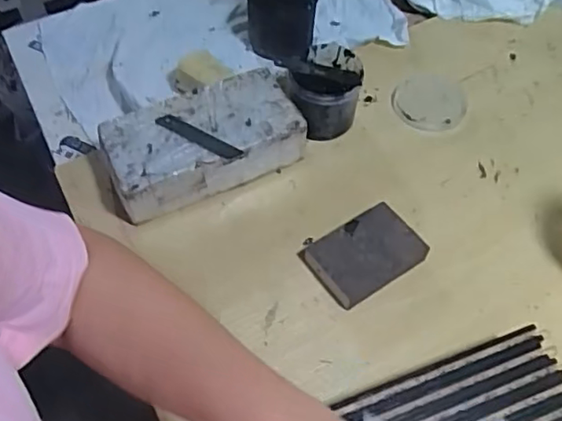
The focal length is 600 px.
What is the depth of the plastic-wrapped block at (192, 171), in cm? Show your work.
Edge pixels: (110, 178), (298, 110)
Actual span ≈ 21.7 cm
Span in the image = √((298 - 110)² + (178 - 110)²) = 200 px
Depth = focal length · actual span / span in the image = 600 · 21.7 / 200 = 65.1 cm
